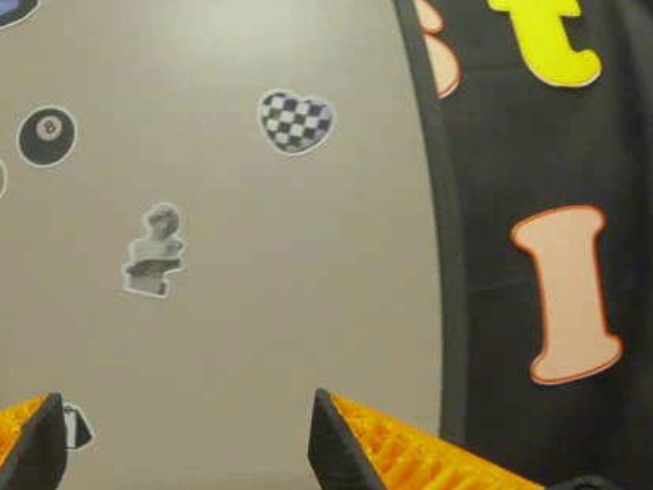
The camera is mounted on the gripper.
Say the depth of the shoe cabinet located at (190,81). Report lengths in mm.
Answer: 314 millimeters.
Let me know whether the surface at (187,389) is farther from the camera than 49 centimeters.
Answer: Nope.
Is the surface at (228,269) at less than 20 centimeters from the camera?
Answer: Nope.
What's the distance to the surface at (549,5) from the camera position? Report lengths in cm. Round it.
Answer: 85 centimeters.
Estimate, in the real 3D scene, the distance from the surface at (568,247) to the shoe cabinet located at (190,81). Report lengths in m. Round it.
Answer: 0.72 meters.
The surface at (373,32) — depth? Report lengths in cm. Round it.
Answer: 33 centimeters.
